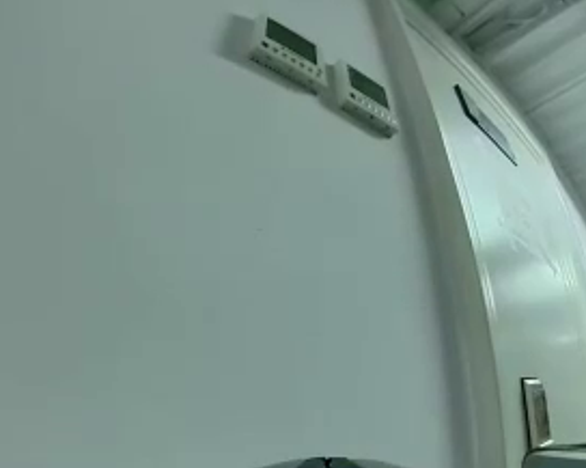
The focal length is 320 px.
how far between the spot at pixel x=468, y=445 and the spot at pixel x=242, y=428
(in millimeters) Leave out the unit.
250

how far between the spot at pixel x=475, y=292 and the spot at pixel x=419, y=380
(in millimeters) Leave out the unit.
136

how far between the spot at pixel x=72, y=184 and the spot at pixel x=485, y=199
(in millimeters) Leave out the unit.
622

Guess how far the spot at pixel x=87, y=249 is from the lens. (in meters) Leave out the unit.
0.164

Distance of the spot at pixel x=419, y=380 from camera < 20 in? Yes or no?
Yes

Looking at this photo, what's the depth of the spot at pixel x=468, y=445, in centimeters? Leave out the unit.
25.5

